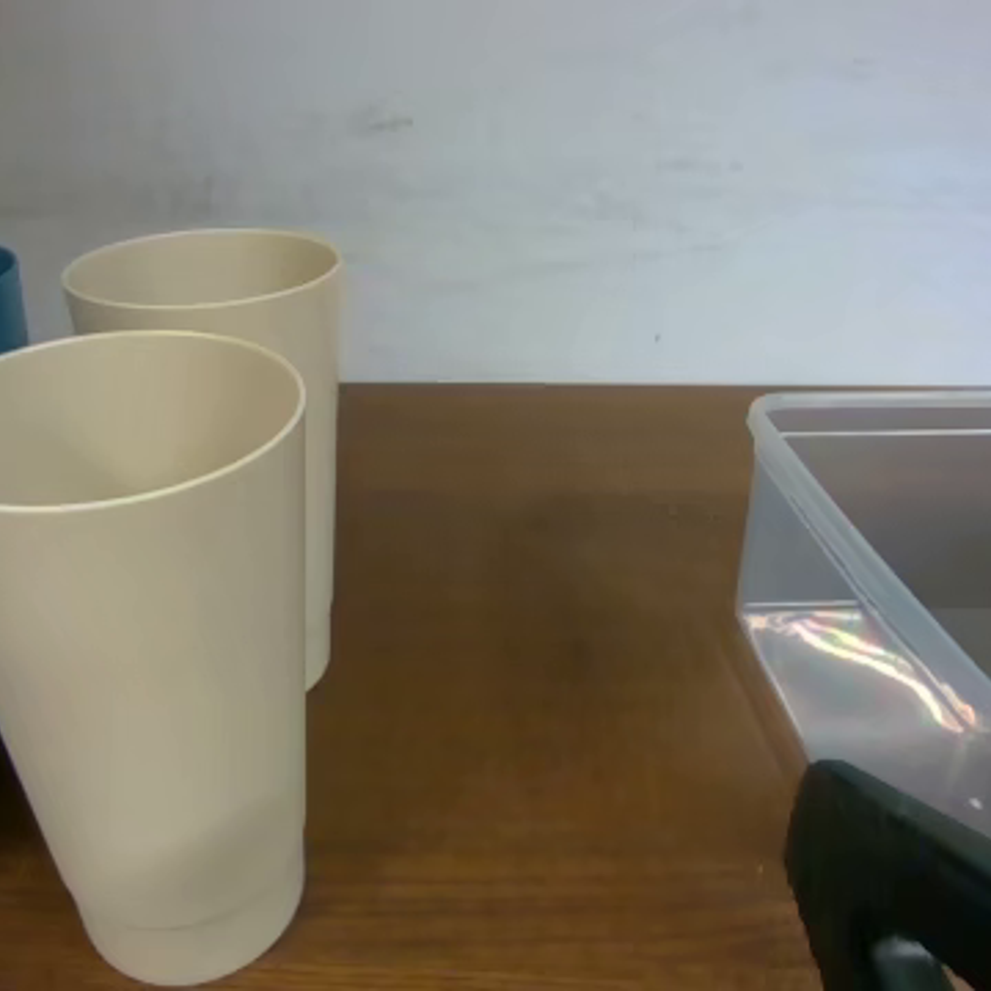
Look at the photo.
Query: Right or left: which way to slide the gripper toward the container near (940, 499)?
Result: right
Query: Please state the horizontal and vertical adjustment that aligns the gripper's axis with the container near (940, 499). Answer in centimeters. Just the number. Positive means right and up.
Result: 23.8, -9.2
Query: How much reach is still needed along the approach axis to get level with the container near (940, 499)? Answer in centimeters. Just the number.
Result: 26.4
